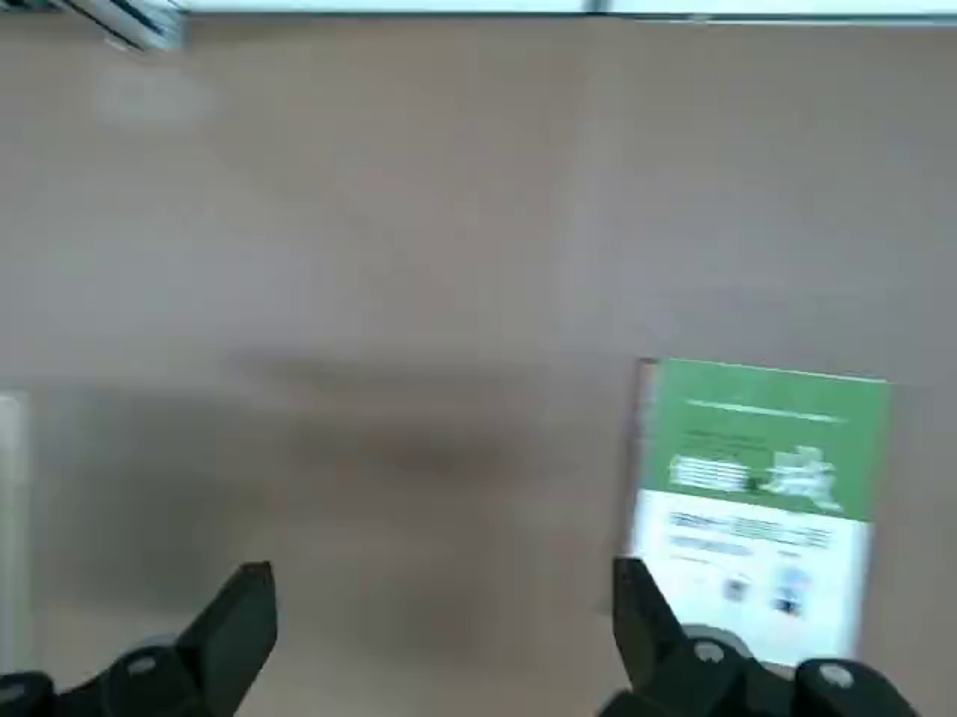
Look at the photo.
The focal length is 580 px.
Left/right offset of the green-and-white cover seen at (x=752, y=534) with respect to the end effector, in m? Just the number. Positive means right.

+0.231

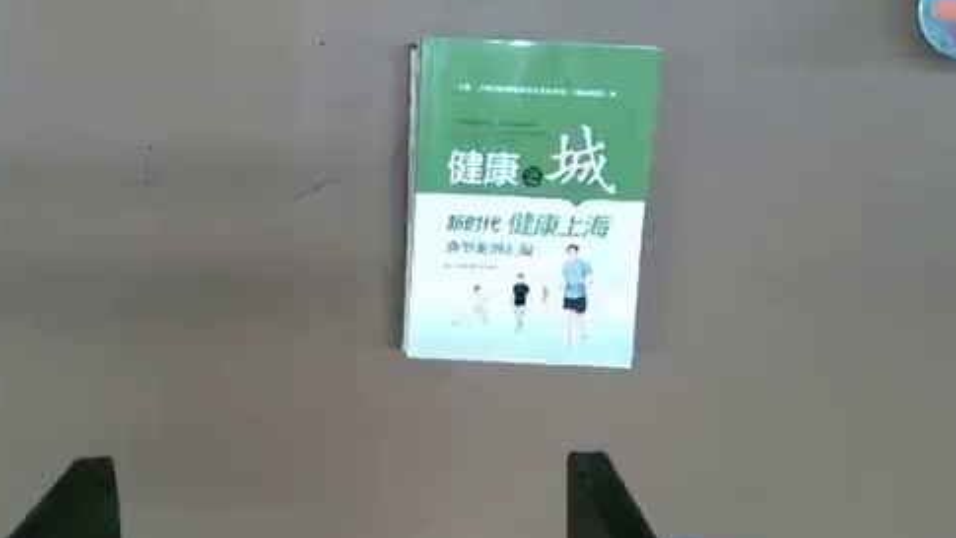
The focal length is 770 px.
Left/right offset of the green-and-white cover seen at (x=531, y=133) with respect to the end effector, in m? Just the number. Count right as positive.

+0.109

